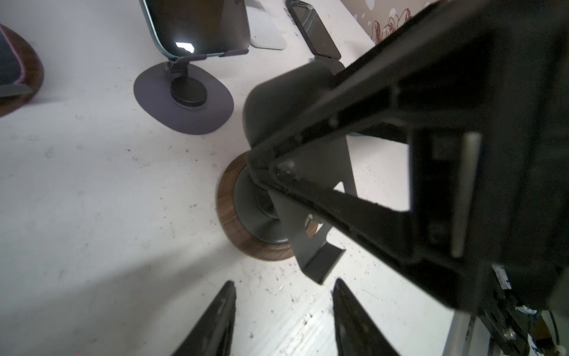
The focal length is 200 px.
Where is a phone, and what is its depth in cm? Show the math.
Pixel: (196, 26)
Edge pixels: (149, 30), (249, 30)
Span in the image = 249 - 149 = 100 px
True span ≈ 7.0 cm
Depth = focal length × true span / span in the image = 200 × 7.0 / 100 = 14.0 cm
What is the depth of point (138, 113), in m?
0.17
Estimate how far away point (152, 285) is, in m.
0.12
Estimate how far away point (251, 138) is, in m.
0.08
